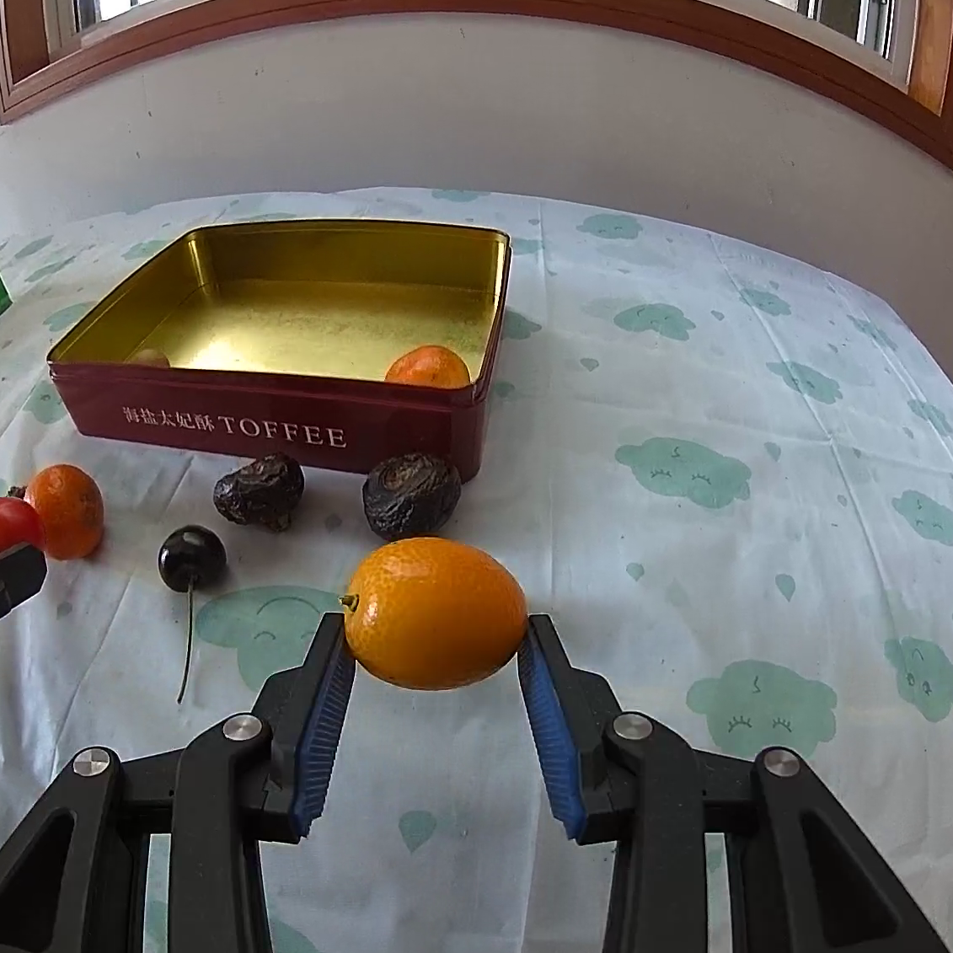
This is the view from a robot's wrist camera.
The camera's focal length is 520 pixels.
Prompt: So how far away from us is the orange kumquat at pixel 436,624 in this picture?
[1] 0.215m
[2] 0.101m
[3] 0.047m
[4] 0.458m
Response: 2

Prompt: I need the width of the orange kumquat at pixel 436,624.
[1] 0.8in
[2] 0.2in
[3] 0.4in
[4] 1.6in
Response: 4

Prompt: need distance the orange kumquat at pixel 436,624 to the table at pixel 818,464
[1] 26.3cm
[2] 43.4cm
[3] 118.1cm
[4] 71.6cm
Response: 1

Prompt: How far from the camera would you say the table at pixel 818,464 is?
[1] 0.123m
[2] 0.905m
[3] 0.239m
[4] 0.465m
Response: 3

